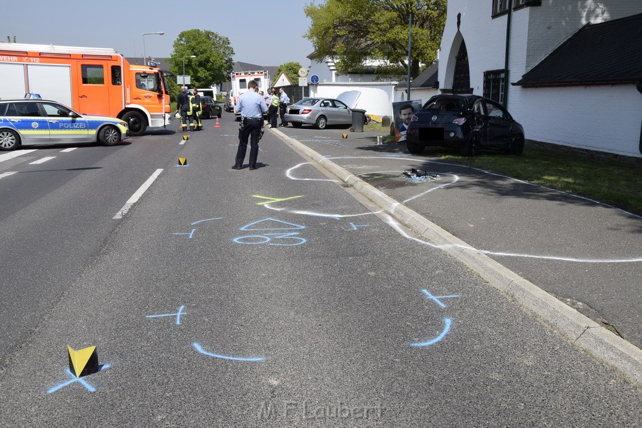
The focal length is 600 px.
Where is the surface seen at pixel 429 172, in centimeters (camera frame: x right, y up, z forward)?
(213, 81, 1175)

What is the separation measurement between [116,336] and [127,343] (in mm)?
163

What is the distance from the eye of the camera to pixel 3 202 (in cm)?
949

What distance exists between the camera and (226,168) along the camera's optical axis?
1338 centimetres

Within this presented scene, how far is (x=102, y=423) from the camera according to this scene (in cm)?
308

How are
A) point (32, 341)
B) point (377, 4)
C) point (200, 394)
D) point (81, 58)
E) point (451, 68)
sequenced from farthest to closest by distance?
point (377, 4) > point (451, 68) > point (81, 58) > point (32, 341) > point (200, 394)

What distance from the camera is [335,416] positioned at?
3162mm

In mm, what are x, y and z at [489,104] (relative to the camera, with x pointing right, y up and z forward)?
(4295, 2789, 15258)

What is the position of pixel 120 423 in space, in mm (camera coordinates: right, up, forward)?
(-1027, -1074, 3068)

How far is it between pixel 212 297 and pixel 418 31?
36.4m

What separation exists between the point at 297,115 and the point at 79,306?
79.9 feet

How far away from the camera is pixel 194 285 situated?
17.3 ft

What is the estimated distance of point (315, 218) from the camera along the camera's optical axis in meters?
8.04

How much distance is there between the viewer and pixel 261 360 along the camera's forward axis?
12.5 ft

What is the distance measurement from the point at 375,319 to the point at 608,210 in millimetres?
5066

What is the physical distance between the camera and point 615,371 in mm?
3666

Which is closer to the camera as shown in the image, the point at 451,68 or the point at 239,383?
the point at 239,383

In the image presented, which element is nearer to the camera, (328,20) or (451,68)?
(451,68)

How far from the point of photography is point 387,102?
3938cm

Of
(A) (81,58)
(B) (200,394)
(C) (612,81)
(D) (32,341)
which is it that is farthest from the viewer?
(A) (81,58)

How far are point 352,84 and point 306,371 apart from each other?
39082mm

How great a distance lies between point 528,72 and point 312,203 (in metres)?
13.5
